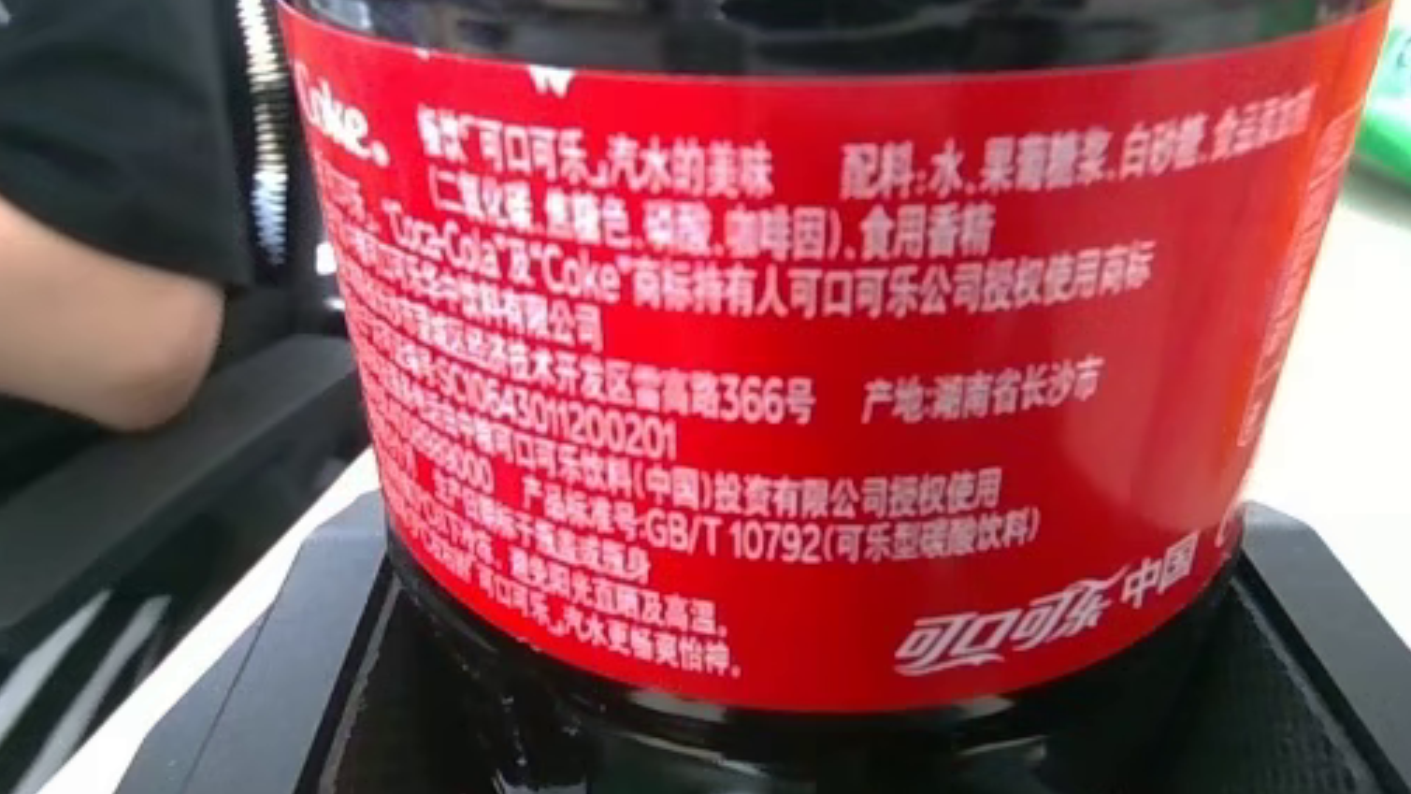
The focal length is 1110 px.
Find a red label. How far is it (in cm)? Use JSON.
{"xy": [789, 394], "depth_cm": 5.0}
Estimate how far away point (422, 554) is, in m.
0.063
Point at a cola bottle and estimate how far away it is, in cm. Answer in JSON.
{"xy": [716, 231], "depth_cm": 4.9}
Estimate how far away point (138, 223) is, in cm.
41.8
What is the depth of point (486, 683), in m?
0.064
